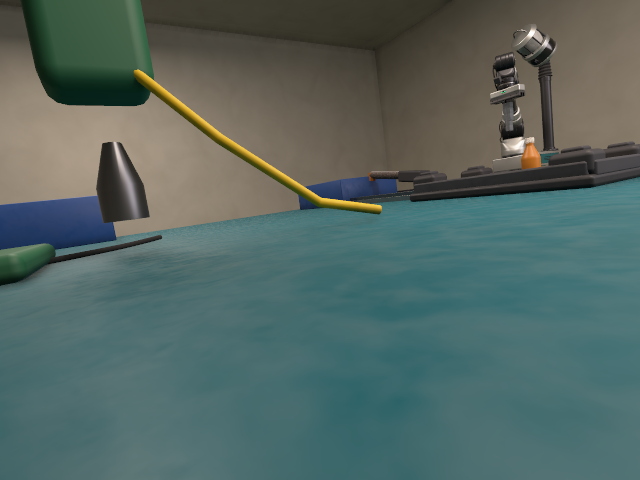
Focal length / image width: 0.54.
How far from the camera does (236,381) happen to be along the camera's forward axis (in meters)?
0.150

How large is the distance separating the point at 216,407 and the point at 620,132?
12.959 ft

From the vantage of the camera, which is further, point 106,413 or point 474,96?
point 474,96

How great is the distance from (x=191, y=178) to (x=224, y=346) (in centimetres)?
404.8

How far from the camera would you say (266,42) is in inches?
170.45

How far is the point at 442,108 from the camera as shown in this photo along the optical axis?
14.431 feet

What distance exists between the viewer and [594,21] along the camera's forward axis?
299.4 centimetres

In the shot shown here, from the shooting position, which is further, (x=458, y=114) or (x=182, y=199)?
(x=458, y=114)

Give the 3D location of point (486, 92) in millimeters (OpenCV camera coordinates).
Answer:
(1828, -1619, 3891)

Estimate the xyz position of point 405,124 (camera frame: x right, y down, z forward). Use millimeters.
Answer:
(1194, -1613, 4949)

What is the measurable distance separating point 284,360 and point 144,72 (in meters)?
0.836

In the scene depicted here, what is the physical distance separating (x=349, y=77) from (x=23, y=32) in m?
3.586

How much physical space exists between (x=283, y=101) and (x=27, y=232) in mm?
3503

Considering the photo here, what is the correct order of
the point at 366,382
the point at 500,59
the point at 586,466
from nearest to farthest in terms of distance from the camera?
the point at 586,466 → the point at 366,382 → the point at 500,59

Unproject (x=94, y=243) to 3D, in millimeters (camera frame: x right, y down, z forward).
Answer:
(-1051, 16, 1652)

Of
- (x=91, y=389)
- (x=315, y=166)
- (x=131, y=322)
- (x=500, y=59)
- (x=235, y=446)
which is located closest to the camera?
(x=235, y=446)

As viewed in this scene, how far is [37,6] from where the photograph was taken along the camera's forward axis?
0.681 meters

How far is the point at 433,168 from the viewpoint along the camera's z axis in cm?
467.6

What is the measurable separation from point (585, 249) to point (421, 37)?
501.8 cm

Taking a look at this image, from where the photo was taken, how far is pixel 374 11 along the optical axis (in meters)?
4.056

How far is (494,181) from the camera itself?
3.833ft

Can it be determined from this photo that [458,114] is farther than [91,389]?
Yes

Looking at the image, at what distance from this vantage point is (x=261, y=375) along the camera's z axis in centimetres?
15.3
